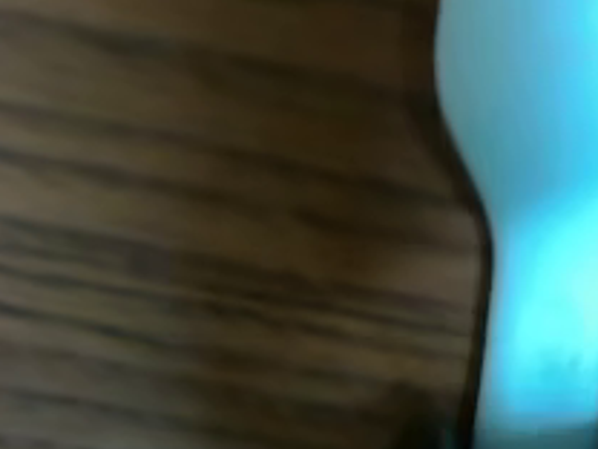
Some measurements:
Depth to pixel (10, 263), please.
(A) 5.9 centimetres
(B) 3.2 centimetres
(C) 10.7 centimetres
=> (C)
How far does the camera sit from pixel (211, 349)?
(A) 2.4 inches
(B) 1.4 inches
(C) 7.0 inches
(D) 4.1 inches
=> (D)
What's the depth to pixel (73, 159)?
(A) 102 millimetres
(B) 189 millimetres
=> (A)
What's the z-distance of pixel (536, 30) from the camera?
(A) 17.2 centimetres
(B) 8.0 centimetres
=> (B)
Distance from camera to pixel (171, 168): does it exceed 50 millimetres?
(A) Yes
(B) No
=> (A)
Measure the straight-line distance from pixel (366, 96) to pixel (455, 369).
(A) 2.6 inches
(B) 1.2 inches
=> (B)
